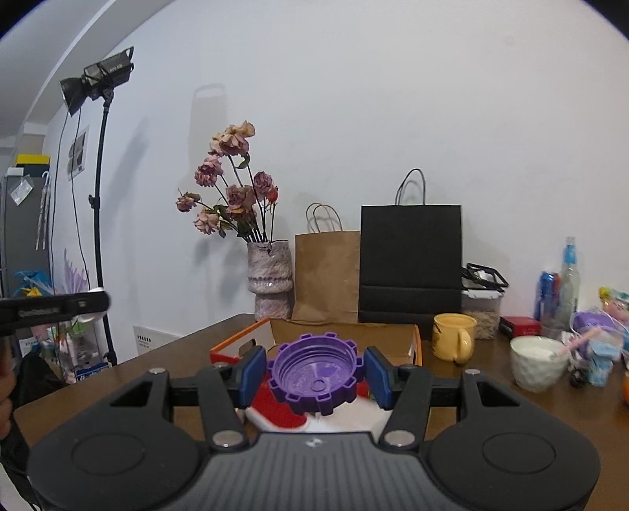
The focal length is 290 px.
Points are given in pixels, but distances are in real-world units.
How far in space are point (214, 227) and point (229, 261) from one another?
0.803 feet

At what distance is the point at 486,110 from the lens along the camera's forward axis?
2.024ft

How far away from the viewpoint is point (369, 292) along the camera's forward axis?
722 mm

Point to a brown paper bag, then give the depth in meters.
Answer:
(326, 275), 0.802 meters

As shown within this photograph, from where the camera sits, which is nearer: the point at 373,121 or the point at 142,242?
the point at 373,121

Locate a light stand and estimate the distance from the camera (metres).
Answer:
(98, 189), 0.794 metres

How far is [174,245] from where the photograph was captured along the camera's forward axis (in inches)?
43.75

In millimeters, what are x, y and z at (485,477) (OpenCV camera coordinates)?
(32, 36, 39)

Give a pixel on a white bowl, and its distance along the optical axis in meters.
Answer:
[541, 368], 0.345 meters

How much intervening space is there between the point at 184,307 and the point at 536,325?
123.7cm

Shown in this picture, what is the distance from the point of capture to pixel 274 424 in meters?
0.328

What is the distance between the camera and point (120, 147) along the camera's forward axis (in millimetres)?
1207

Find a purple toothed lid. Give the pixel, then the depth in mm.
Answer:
(315, 377), 144 mm

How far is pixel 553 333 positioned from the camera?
517 mm

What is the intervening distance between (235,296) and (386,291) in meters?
0.565

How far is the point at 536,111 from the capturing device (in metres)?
0.551

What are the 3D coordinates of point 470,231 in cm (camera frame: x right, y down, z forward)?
(41.8, -14.1, 70.4)

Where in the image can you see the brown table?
(488, 368)

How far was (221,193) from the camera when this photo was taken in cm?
96.1

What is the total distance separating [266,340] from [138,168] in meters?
1.151

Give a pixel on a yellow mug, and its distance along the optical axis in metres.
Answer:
[452, 342], 0.530 metres

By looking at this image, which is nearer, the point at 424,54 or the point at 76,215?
the point at 424,54

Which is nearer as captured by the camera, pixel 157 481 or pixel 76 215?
pixel 157 481
